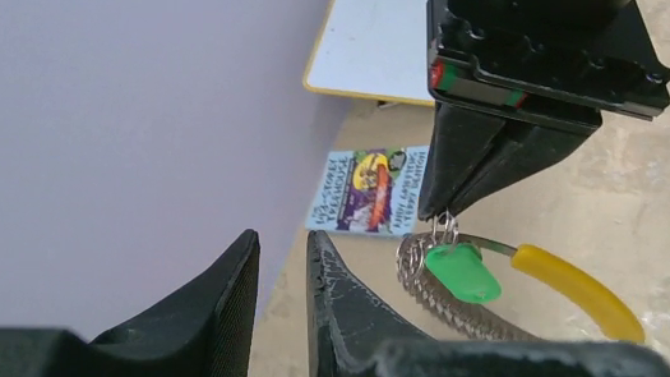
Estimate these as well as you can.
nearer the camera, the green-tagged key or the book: The green-tagged key.
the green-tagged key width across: 21 millimeters.
